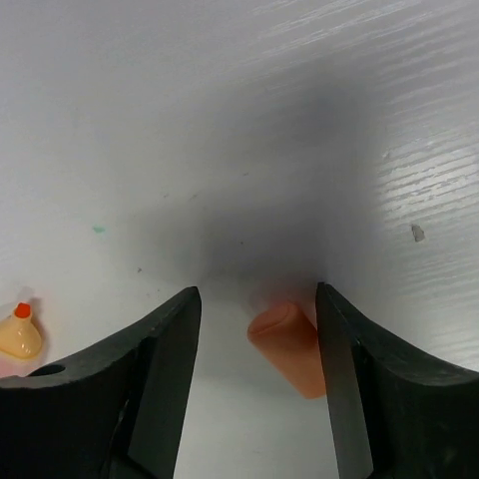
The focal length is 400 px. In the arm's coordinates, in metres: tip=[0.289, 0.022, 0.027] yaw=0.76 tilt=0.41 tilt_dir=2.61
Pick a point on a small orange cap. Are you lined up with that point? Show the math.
Small orange cap: pixel (24, 309)
Going straight down, the gripper lands at: (259, 285)
Offset right in the picture ~ -0.099 m
Offset up in the picture ~ -0.014 m
Picture right, in the arm's axes = (cos(yaw), sin(yaw)) = (cos(0.76), sin(0.76)) = (0.725, 0.689)
Picture up, in the arm's axes = (-sin(yaw), cos(yaw)) = (-0.689, 0.725)
Move = offset right * picture right + offset up * picture up = -0.099 * (0.725, 0.689) + (-0.014) * (-0.689, 0.725) = (-0.062, -0.078) m
Target = tip + move = (0.289, 0.022) + (-0.062, -0.078) = (0.227, -0.056) m
Length of the move = sqrt((-0.062)**2 + (-0.078)**2) = 0.100 m
Lined up (within 0.02 m)? 0.100 >= 0.02, so no
